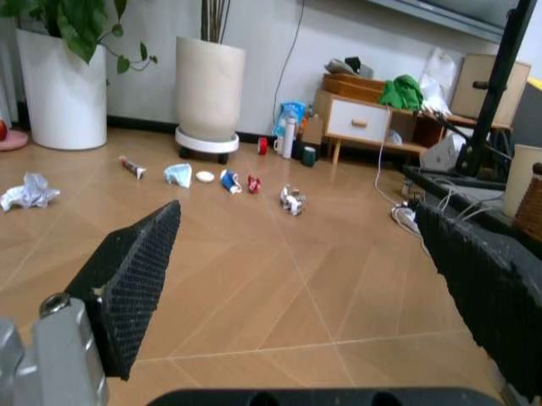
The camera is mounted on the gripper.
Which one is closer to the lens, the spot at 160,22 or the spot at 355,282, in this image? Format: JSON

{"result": "spot at 355,282"}

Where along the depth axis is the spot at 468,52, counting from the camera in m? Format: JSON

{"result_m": 2.30}

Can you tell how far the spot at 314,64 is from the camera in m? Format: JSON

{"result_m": 2.02}

